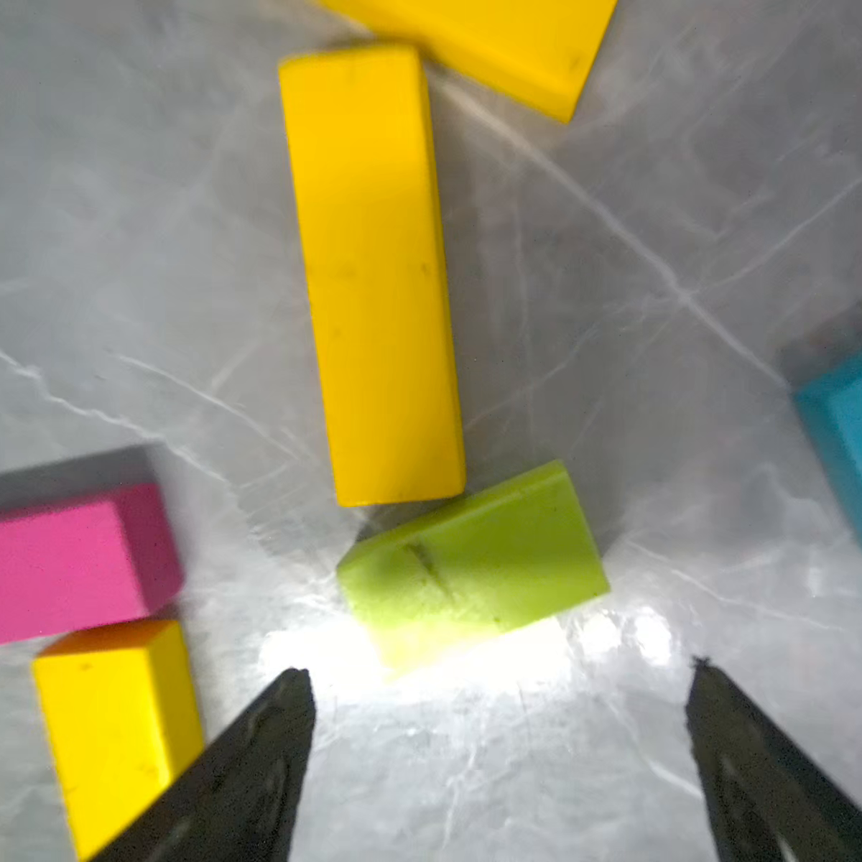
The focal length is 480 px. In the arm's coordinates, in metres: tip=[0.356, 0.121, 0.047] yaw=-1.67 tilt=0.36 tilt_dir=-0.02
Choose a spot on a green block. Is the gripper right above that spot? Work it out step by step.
Green block: pixel (490, 564)
Spot straight below the gripper: (486, 637)
Gap right in the picture ≈ 0.001 m
Gap up in the picture ≈ 0.017 m
Picture right, in the arm's axes = (cos(yaw), sin(yaw)) = (cos(-1.67), sin(-1.67)) = (-0.099, -0.995)
Picture up, in the arm's axes = (-sin(yaw), cos(yaw)) = (0.995, -0.099)
Move = gap right × picture right + gap up × picture up = 0.001 × (-0.099, -0.995) + 0.017 × (0.995, -0.099) = (0.017, -0.003) m
Target = tip + move = (0.356, 0.121) + (0.017, -0.003) = (0.373, 0.118) m
Length of the move = √(0.017² + (-0.003)²) = 0.017 m
Lined up (within 0.02 m)? 0.017 < 0.02, so yes
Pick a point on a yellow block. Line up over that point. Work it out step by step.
Yellow block: pixel (357, 109)
Spot straight below the gripper: (486, 637)
Gap right in the picture ≈ -0.028 m
Gap up in the picture ≈ 0.111 m
Picture right, in the arm's axes = (cos(yaw), sin(yaw)) = (cos(-1.67), sin(-1.67)) = (-0.099, -0.995)
Picture up, in the arm's axes = (-sin(yaw), cos(yaw)) = (0.995, -0.099)
Move = gap right × picture right + gap up × picture up = -0.028 × (-0.099, -0.995) + 0.111 × (0.995, -0.099) = (0.113, 0.017) m
Target = tip + move = (0.356, 0.121) + (0.113, 0.017) = (0.469, 0.138) m
Length of the move = √(0.113² + 0.017²) = 0.114 m
Lined up before moving (within 0.02 m)? 0.114 ≥ 0.02, so no
